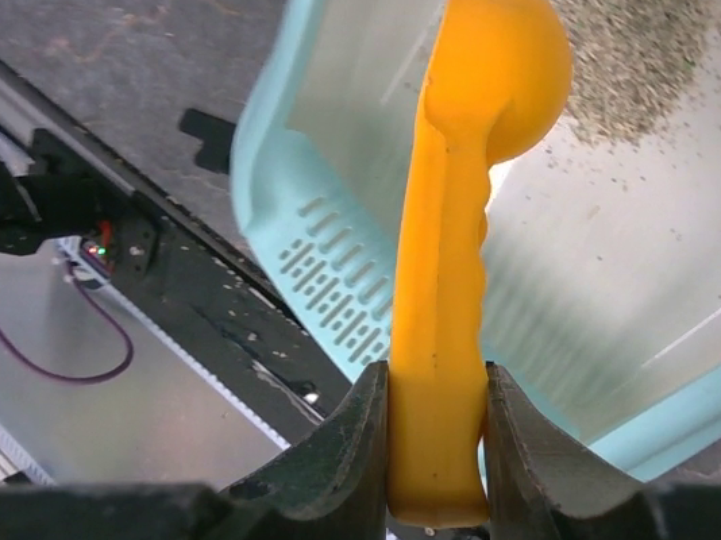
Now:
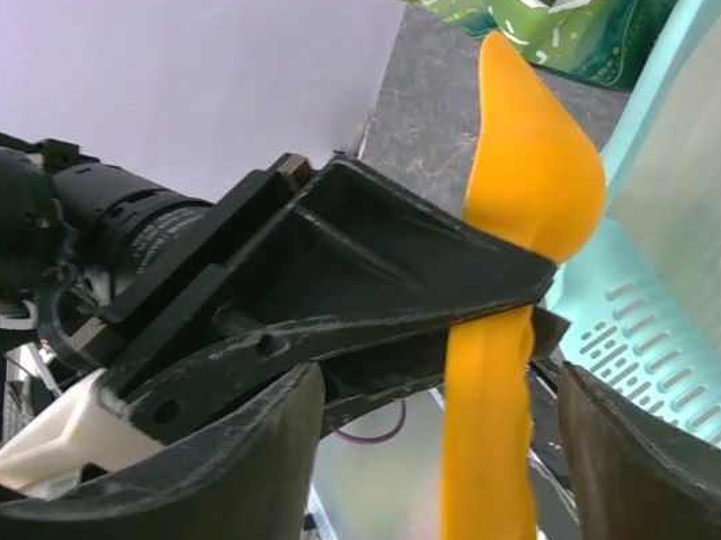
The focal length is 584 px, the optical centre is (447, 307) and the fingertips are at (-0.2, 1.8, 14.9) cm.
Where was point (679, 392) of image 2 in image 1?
[378, 301]
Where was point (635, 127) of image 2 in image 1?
[304, 17]
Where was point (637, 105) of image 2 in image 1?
out of view
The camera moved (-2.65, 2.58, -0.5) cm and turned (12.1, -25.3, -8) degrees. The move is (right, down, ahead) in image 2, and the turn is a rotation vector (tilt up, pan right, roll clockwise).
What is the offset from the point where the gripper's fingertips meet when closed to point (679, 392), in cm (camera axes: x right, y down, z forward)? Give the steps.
Match in image 1: (378, 301)
Lens distortion: small
Corrected for the turn = (378, 301) rotated by (-12.1, 25.3, 8) degrees = (637, 439)
Parallax in y = 439 - 392 = 47 px
Pixels from centre = 439 - 307 = 132 px
Depth = (focal length * move down - pixels from centre * move ahead) / parallax = (584 * 2.58 - 132 * (-0.5)) / 47 = (1506.72 - (-66)) / 47 = 1572.72 / 47 = 33.5 cm
Right of the camera ≈ 13.5 cm
Down from the camera ≈ 4.9 cm
Offset = (right, down, depth) - fingertips = (13.5, 4.9, 33.5) - (-0.2, 1.8, 14.9) = (13.7, 3.1, 18.6) cm
Between the fingers? no
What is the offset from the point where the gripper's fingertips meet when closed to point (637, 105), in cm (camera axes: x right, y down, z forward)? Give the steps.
Match in image 1: out of view, so can't triangulate
Depth by eye ≈ 32.6 cm
Right of the camera ≈ 10.7 cm
Down from the camera ≈ -11.4 cm
Offset = (right, down, depth) - fingertips = (10.7, -11.4, 32.6) - (-0.2, 1.8, 14.9) = (10.9, -13.2, 17.7) cm
Between the fingers? no
